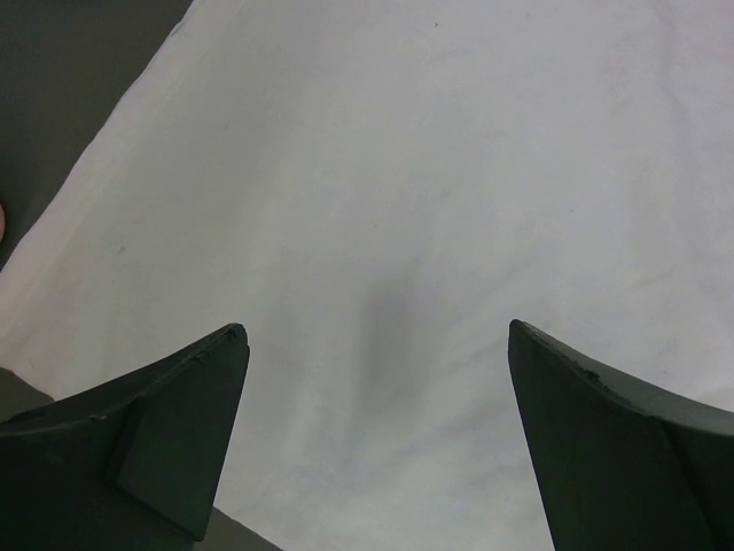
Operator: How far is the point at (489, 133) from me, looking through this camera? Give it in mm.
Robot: 248 mm
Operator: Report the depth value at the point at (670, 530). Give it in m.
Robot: 0.069 m
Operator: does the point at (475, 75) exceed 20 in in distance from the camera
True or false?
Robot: false
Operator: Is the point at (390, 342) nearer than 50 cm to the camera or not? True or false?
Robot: true
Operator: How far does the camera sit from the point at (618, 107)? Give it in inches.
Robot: 9.8 in
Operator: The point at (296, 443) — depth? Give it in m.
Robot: 0.223 m
